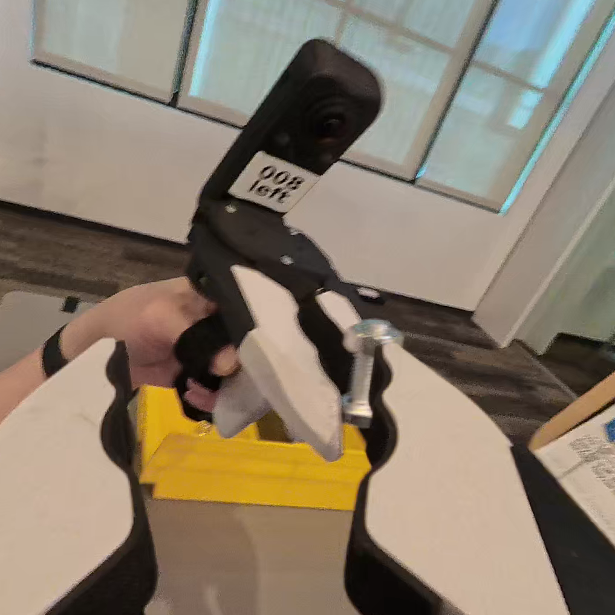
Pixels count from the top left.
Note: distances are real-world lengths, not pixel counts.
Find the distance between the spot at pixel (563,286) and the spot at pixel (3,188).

3.55 m

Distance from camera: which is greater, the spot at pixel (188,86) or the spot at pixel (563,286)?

The spot at pixel (563,286)

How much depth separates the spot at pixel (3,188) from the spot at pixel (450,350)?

0.57 m

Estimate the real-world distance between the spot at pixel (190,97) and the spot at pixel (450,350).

2.12 m

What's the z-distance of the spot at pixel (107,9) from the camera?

2.46 m

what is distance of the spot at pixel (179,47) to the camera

2.63 m

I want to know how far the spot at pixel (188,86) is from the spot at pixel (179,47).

0.18 m

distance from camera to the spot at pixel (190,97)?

2.74 m

